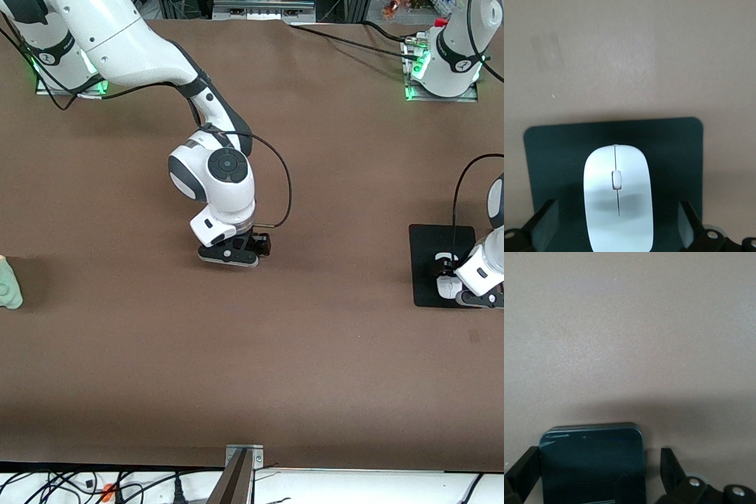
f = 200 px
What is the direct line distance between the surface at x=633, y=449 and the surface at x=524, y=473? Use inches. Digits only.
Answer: 2.7
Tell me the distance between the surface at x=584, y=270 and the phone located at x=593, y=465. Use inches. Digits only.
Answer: 5.7
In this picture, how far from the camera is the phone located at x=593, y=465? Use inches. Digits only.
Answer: 5.4
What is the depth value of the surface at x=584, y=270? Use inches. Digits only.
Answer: 6.1
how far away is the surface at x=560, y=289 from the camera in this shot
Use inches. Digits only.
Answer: 6.1
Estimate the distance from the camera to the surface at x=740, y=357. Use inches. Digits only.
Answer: 6.1
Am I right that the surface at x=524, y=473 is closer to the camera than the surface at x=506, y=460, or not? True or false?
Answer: True.
